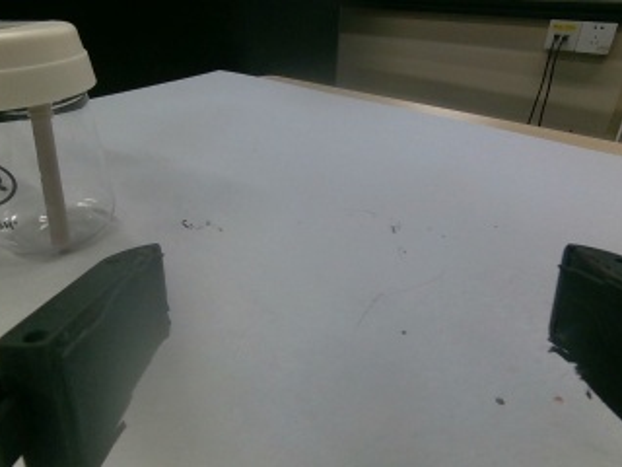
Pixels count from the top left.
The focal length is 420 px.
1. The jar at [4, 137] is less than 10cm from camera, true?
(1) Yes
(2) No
(2)
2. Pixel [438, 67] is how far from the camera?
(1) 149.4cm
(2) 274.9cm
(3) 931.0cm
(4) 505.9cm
(1)
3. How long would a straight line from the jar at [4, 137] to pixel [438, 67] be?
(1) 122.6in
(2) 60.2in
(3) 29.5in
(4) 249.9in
(2)
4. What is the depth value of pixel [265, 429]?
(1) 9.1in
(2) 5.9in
(2)
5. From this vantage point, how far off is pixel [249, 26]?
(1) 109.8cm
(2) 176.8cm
(1)
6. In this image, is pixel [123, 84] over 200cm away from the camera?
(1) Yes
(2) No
(2)
